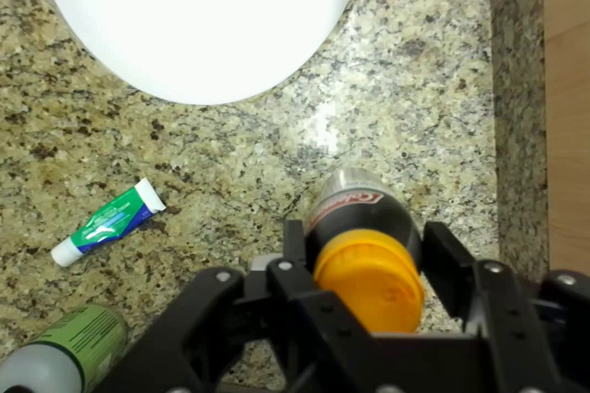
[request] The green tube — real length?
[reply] 11.8 cm
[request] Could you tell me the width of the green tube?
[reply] 3.3 cm
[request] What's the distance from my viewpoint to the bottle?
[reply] 15.0 cm
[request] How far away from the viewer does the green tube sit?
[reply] 39.8 cm
